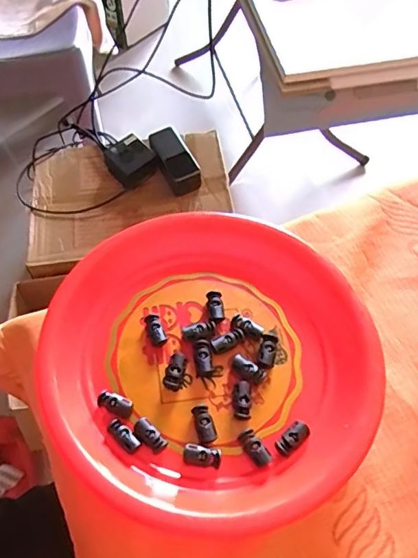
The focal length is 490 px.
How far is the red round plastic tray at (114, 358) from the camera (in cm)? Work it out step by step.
Edges: (35, 373), (384, 373)
Real span ≈ 28.3 cm
Apparent span = 384 - 35 = 349 px
Depth = focal length × real span / apparent span = 490 × 28.3 / 349 = 39.7 cm
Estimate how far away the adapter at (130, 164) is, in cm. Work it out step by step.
Edges: (117, 141), (145, 179)
Real span ≈ 8.9 cm
Apparent span = √((145 - 117)² + (179 - 141)²) = 47 px
Depth = focal length × real span / apparent span = 490 × 8.9 / 47 = 92.8 cm
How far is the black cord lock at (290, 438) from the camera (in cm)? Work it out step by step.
Edges: (278, 452), (306, 424)
Real span ≈ 2.9 cm
Apparent span = √((306 - 278)² + (452 - 424)²) = 40 px
Depth = focal length × real span / apparent span = 490 × 2.9 / 40 = 35.5 cm
